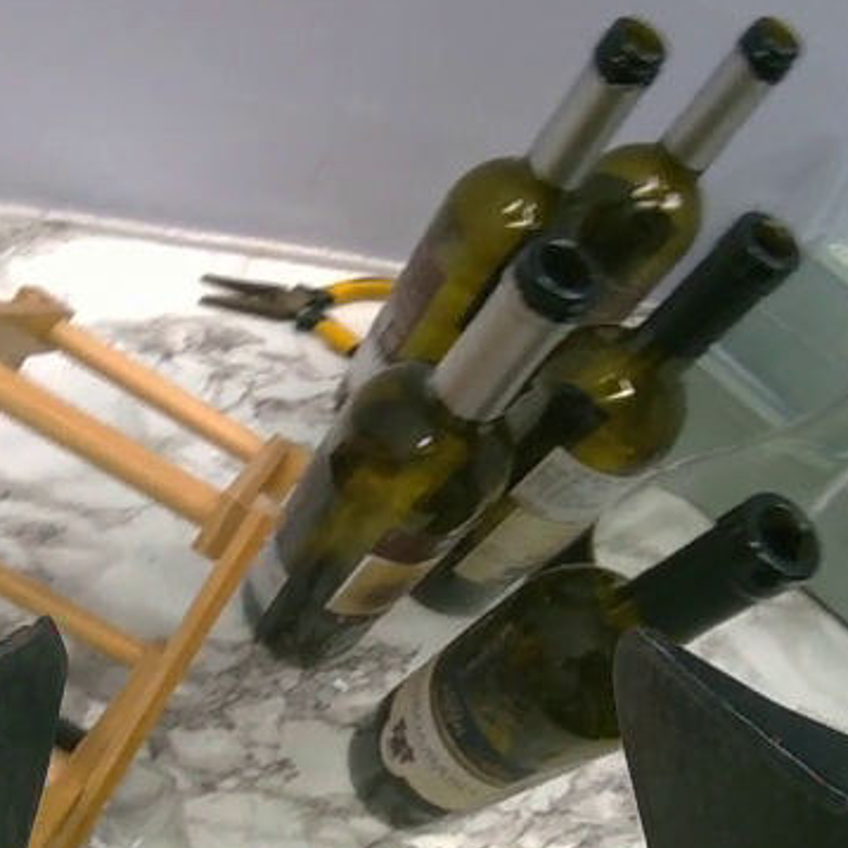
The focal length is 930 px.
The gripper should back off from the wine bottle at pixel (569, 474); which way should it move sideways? left
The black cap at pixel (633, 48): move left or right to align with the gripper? left
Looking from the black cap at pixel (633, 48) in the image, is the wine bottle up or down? down
